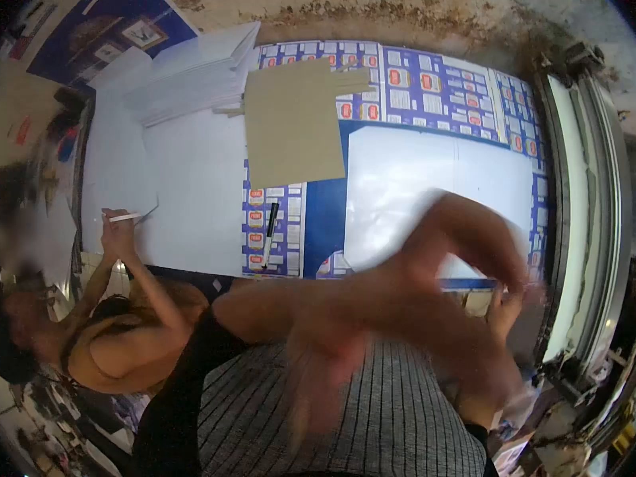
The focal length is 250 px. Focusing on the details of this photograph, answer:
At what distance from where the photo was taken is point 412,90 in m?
0.458

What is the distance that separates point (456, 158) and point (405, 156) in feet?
0.395

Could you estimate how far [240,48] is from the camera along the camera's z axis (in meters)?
0.367

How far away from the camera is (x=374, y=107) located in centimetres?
47.5

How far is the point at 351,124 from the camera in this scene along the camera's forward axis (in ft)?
1.588

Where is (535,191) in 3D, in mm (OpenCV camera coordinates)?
(565, -125, 437)

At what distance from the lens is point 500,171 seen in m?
0.443

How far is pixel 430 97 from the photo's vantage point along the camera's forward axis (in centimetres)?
45.4

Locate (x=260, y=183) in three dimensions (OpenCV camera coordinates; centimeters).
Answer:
(-12.6, -12.2, 52.1)

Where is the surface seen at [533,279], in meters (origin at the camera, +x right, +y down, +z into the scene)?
(0.577, 0.107, 0.457)

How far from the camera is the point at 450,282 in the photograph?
0.543 meters

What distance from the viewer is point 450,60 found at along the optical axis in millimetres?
432

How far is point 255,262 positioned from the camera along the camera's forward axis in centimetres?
53.8
